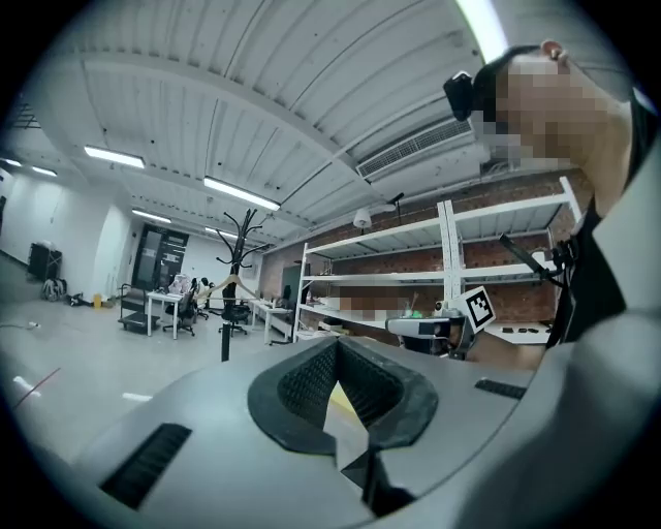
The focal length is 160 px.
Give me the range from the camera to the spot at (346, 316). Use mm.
About 1607 millimetres.
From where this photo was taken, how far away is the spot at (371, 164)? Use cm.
157.6 centimetres or so.
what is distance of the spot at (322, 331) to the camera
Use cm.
215.8 centimetres.
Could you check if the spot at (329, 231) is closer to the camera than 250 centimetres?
no
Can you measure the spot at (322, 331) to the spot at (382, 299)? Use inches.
The distance is about 38.2 inches.
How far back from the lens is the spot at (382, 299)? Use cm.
The spot at (382, 299) sits about 202.4 centimetres away.
